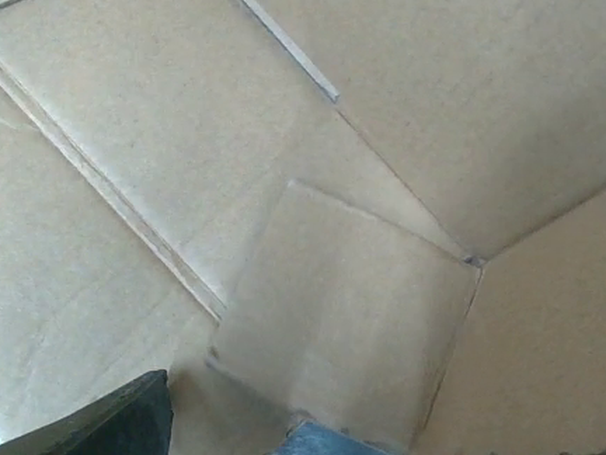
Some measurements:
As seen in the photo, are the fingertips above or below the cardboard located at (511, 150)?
Below.
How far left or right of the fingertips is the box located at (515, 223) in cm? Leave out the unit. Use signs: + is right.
+4.3
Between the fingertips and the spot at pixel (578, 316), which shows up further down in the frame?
The fingertips.
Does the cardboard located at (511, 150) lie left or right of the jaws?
right
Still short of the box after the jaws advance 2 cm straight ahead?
Yes.
